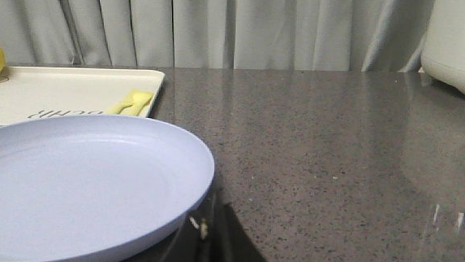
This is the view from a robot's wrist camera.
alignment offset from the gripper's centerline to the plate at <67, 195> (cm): left by 11.1, down by 8.9
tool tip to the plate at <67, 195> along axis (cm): 18.1
